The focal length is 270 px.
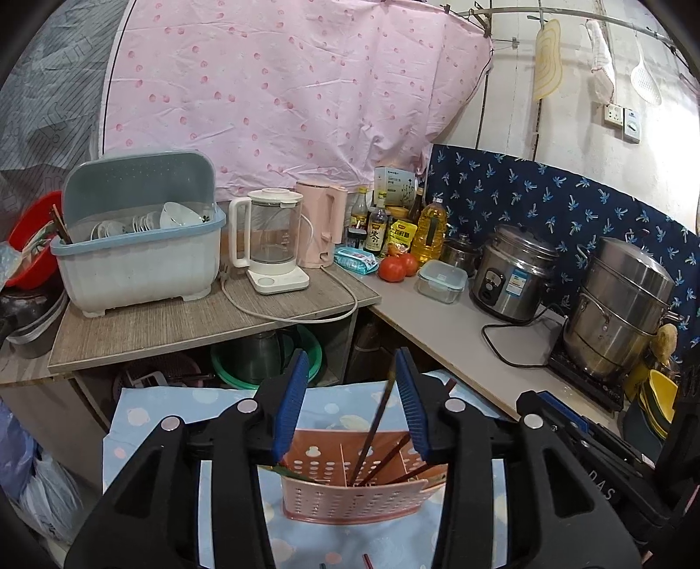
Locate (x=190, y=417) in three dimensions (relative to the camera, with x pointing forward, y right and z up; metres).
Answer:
(0.340, -0.258, -0.215)

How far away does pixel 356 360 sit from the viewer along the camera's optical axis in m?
0.931

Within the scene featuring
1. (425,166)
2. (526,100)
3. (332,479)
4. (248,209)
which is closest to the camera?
(332,479)

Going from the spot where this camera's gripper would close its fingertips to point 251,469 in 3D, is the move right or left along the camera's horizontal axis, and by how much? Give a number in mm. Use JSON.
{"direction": "left", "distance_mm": 25}

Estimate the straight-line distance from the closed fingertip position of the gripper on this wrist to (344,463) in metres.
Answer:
0.220

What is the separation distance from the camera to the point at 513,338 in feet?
2.142

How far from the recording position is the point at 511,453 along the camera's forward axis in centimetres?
6.0

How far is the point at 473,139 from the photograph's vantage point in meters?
1.030

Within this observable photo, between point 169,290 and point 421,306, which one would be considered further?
point 421,306

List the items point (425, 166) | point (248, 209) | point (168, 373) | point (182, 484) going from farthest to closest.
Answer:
1. point (425, 166)
2. point (168, 373)
3. point (248, 209)
4. point (182, 484)

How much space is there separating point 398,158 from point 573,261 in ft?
2.748

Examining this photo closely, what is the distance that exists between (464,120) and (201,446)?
55.45 inches

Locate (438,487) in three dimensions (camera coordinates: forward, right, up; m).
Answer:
(0.221, 0.096, -0.222)

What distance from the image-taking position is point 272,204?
0.568 m

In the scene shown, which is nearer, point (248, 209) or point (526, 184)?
point (248, 209)

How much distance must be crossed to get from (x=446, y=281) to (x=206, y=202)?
688mm

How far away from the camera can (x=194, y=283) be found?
501 mm

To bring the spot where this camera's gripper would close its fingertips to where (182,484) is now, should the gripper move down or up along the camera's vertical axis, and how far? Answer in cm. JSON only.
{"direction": "down", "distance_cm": 2.0}

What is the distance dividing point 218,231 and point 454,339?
594mm

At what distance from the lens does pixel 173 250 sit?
1.410 feet

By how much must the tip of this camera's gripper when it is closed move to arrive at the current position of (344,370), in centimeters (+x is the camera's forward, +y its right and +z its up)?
(72.9, -2.2, -25.1)

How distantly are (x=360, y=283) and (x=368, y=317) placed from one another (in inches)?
6.25

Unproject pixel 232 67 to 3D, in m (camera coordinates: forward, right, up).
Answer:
(0.501, -0.322, 0.591)

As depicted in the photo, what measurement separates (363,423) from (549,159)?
1133mm

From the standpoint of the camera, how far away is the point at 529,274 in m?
0.641

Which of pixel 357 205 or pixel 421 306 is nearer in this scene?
pixel 421 306

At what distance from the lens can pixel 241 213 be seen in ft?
1.877
